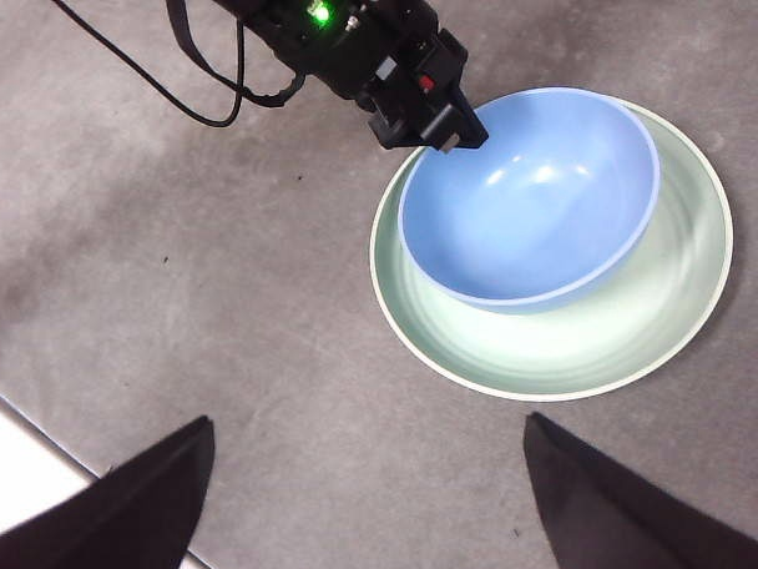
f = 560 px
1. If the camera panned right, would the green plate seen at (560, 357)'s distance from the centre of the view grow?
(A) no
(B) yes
A
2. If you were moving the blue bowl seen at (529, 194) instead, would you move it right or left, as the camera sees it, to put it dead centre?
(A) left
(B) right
A
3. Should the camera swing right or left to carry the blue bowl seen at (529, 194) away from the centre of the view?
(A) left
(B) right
A
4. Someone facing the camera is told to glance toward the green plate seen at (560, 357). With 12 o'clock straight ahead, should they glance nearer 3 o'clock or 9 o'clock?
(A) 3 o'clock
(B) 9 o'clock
B
